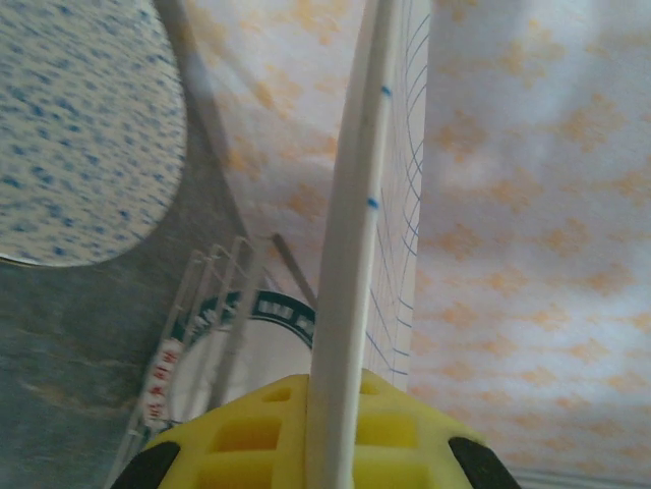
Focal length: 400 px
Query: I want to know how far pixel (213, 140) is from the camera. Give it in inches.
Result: 18.9 inches
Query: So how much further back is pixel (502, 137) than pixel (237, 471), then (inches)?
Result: 13.9 inches
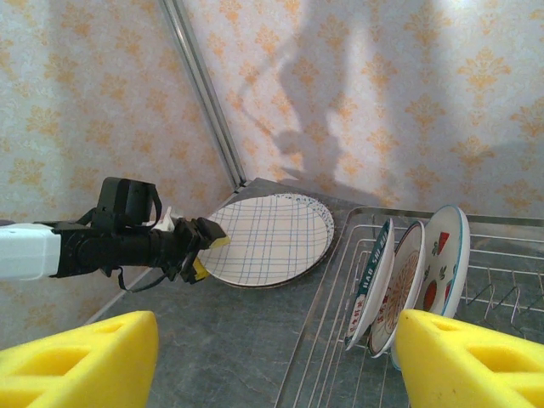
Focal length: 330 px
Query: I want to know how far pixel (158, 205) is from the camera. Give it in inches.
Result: 19.6 inches
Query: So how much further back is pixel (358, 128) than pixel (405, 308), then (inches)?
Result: 10.6 inches
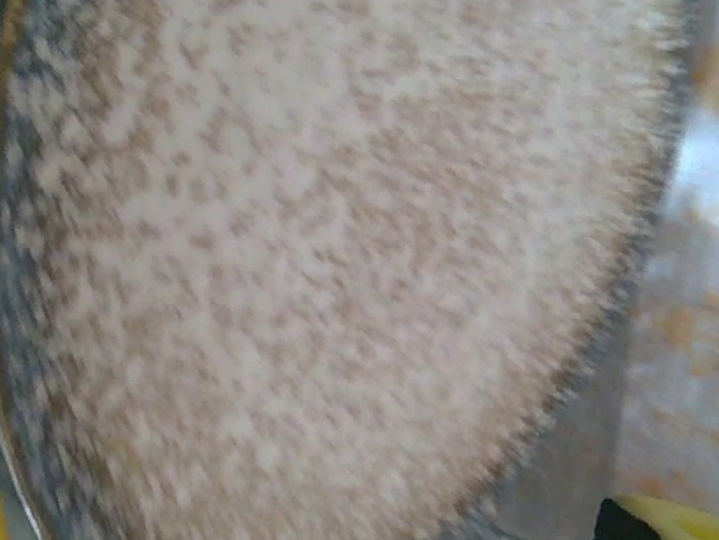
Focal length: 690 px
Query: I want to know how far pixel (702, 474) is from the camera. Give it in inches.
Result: 17.3 inches
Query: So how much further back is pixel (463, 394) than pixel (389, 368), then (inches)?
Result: 1.6 inches
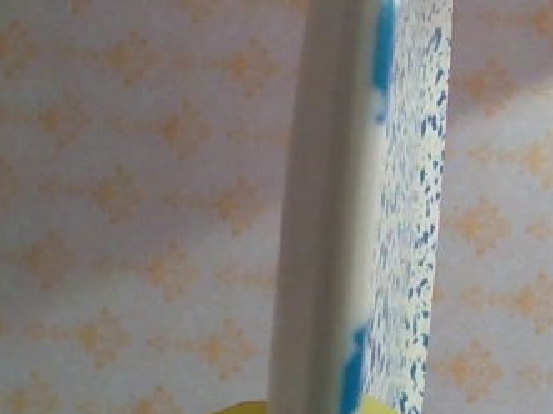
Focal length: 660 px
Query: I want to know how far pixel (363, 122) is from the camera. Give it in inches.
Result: 2.5 inches
